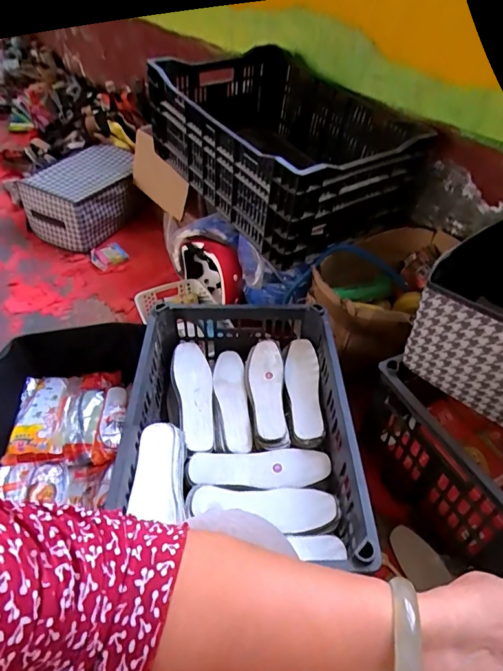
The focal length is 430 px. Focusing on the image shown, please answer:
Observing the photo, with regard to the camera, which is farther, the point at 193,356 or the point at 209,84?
the point at 209,84

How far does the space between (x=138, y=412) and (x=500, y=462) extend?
697 millimetres

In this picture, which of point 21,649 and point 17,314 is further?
point 17,314

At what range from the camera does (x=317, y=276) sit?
0.92 meters

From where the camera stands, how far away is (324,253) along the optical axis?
978 mm

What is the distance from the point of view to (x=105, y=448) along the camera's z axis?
34.68 inches

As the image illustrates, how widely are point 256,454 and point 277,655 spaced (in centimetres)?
50.3

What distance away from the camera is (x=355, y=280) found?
3.342 feet

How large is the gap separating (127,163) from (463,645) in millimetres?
1620

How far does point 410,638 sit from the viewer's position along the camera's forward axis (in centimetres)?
23.4

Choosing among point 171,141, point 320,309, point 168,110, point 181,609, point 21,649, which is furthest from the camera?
point 171,141

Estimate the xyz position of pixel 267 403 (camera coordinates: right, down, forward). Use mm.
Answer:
(31, 127, 792)

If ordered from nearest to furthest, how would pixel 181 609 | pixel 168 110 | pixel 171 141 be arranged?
pixel 181 609, pixel 168 110, pixel 171 141

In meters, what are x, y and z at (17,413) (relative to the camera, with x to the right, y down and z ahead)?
(-0.504, 0.168, 0.920)

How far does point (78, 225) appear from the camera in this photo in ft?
4.70

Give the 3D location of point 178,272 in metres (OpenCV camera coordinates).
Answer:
(-0.216, -0.187, 1.265)

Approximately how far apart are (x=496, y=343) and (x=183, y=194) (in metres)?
1.04

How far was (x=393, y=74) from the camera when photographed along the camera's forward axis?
3.146 ft

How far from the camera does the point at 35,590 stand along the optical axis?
208 mm

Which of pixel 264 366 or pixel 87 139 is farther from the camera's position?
pixel 87 139

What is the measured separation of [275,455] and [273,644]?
50.2cm

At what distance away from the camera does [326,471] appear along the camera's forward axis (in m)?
0.71

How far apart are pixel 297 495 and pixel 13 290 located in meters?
1.10
